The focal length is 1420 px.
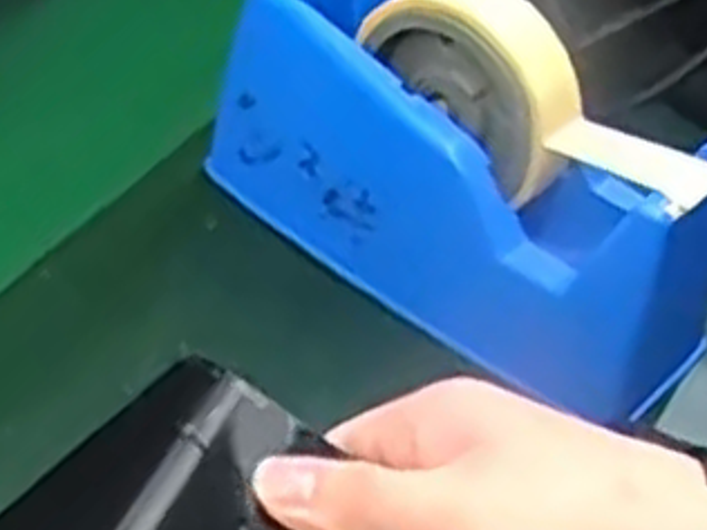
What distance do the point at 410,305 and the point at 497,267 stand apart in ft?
0.155

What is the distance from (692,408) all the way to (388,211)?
0.138 m

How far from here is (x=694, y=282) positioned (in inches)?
18.92

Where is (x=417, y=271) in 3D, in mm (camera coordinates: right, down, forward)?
(24, 2, 520)

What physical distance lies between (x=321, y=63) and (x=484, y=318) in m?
0.111

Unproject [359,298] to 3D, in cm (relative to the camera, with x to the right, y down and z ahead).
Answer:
(0.2, 1.3, 54.3)

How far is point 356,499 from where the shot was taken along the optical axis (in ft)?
1.227

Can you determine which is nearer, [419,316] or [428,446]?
[428,446]

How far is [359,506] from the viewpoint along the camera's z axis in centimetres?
37.3

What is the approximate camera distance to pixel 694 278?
480 mm

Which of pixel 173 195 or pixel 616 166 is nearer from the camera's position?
pixel 616 166

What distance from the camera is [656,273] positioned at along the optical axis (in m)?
0.461

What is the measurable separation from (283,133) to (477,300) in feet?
0.335

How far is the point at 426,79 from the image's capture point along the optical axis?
0.515m

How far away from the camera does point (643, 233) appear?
45.4 centimetres

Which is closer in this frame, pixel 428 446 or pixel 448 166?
pixel 428 446

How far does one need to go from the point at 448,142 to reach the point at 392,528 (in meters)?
0.171

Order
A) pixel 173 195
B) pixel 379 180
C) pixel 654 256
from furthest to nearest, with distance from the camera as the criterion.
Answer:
pixel 173 195, pixel 379 180, pixel 654 256

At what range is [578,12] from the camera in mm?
664

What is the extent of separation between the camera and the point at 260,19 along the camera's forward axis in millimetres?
534

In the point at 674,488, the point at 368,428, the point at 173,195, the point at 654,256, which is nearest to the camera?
the point at 674,488

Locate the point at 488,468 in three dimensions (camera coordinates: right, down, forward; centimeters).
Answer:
(3.6, 5.4, 37.3)
